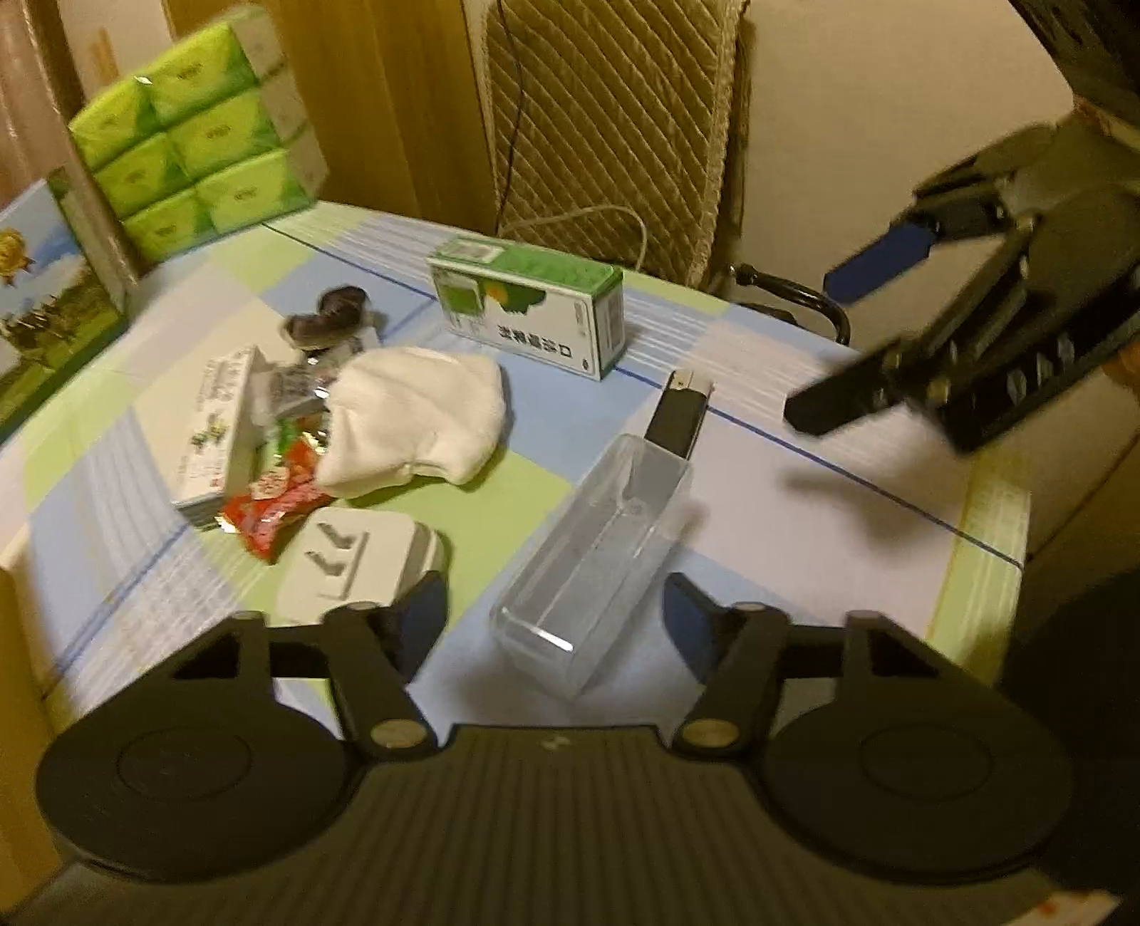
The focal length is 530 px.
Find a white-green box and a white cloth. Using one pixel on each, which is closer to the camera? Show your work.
White-green box: at (532, 300), depth ≈ 27.0 cm
White cloth: at (410, 409), depth ≈ 23.6 cm
Comparison: 23.6 < 27.0
Answer: white cloth
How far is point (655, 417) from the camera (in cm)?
25.5
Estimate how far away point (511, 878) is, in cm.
3.8
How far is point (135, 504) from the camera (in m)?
0.271
